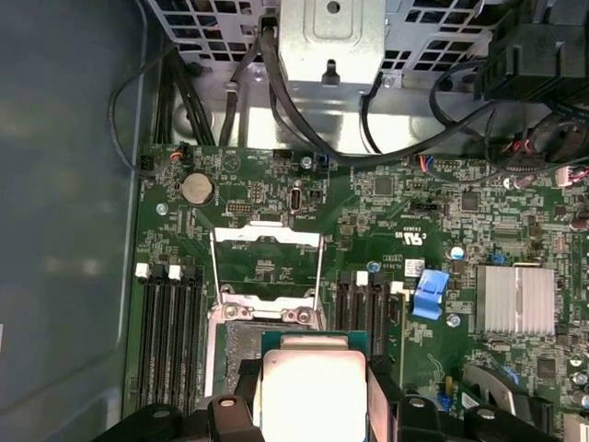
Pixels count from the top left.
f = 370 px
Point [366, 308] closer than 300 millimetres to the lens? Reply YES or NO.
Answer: YES
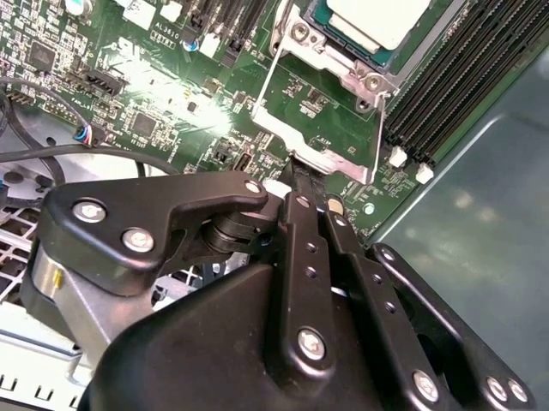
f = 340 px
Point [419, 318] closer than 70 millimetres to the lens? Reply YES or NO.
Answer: NO
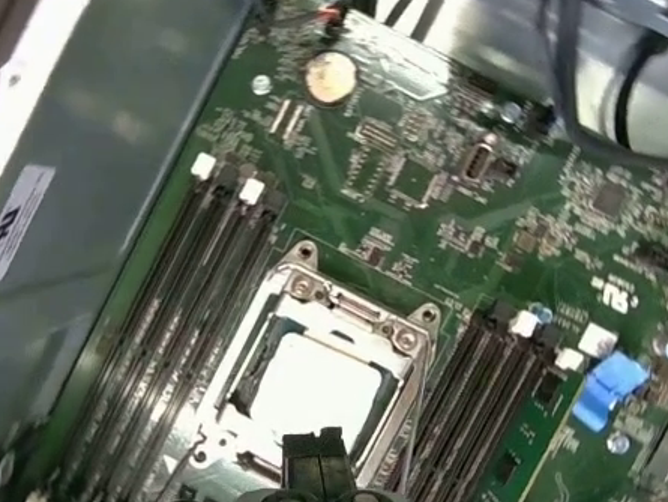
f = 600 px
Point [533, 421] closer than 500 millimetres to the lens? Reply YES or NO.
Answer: YES
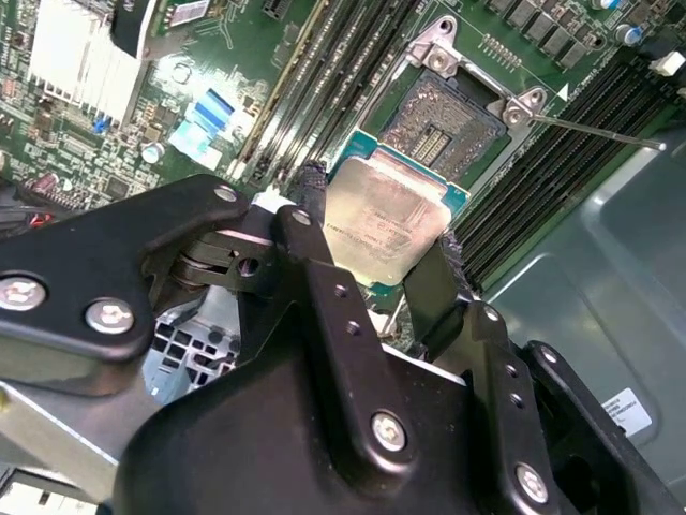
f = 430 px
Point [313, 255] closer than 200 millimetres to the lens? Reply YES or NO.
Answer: YES
